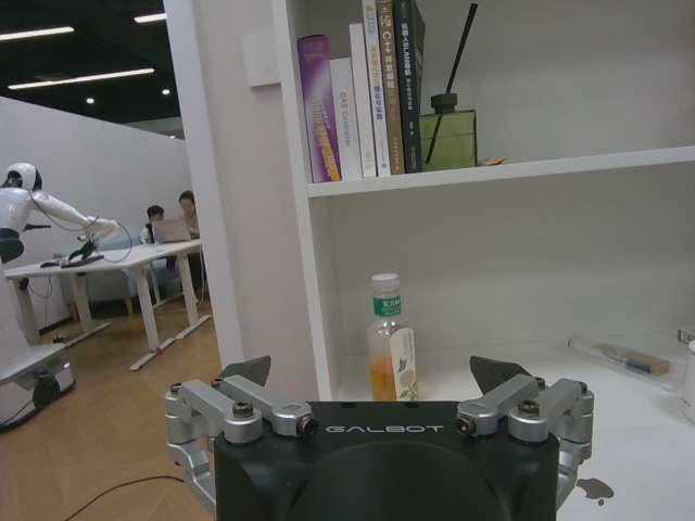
How far away from the viewer does point (156, 23) sit (cm)? Reply in plain English. That's 518.5 centimetres.
Not the pixel distance, the real one: how far is point (65, 240) from point (438, 275) (cm)? Reply in plain English. Roughly 418.2 centimetres in a straight line.
How far does point (438, 275) lie from the point of view of this shot (cm)? Reply in plain English. That's 83.2 centimetres.
Checking: how far is point (156, 138) from my camera right now (cm)? Reply in plain English. About 567.2 centimetres.
Give me the direct distance from point (581, 36) to point (678, 335). In cm, please. Reply in plain English. Straight line: 57.6 centimetres.
Distance from camera to point (581, 36): does it exceed 29 centimetres? yes
